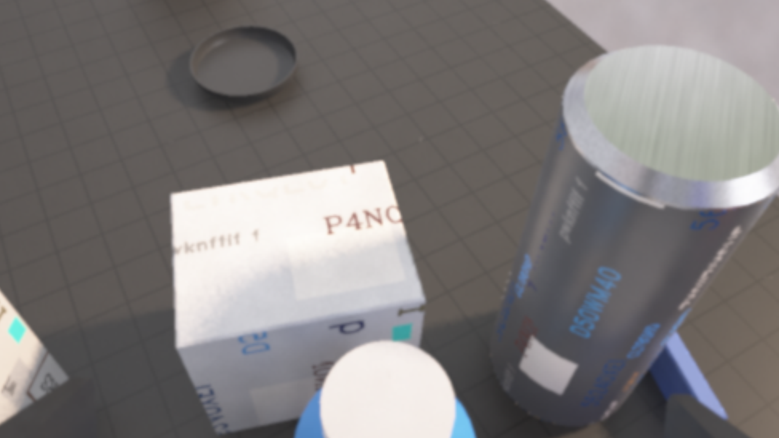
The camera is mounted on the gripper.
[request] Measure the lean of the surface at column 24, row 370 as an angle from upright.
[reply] 0°
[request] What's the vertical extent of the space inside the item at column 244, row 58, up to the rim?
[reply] 7 millimetres
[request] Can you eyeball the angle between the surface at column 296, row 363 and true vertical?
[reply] 0°
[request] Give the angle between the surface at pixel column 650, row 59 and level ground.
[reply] 0°
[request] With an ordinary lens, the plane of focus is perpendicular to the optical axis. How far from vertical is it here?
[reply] 53°
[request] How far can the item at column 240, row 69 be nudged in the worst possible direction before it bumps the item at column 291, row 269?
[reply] 109 millimetres
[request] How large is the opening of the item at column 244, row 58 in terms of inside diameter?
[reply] 55 millimetres
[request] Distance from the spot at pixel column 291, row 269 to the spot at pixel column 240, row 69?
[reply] 186 millimetres
